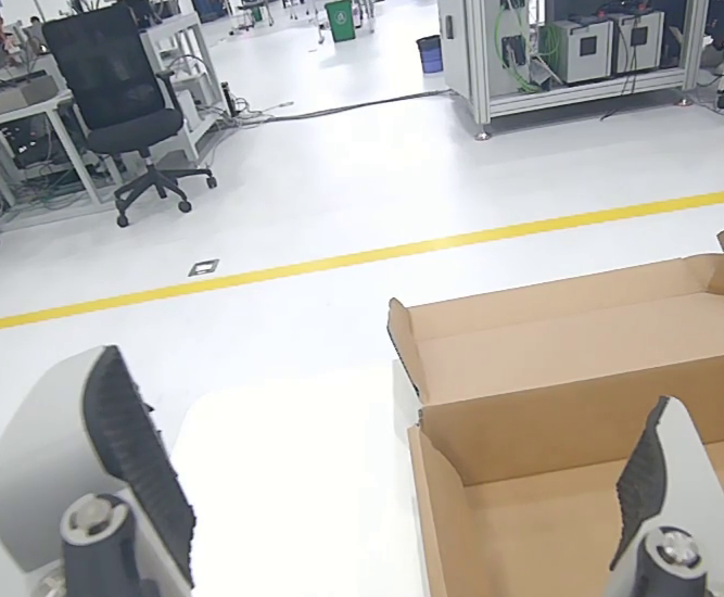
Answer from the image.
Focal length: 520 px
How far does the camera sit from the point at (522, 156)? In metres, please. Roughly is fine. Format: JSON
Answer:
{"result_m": 2.81}
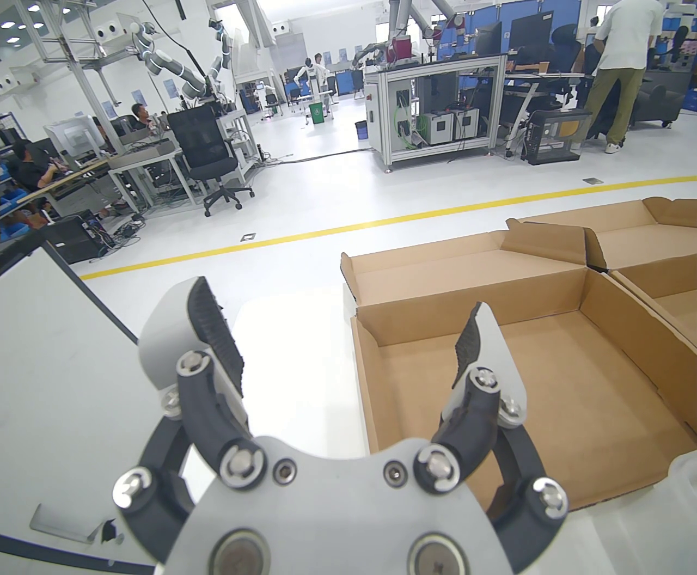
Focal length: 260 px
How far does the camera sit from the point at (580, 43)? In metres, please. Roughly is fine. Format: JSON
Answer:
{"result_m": 2.09}
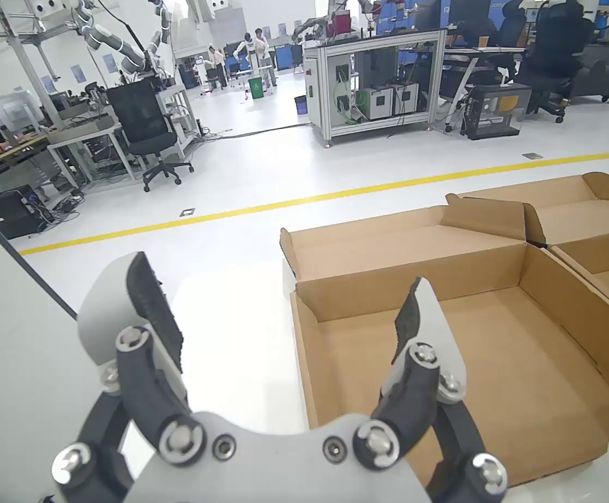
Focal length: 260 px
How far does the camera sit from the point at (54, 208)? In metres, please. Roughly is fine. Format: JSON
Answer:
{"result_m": 2.90}
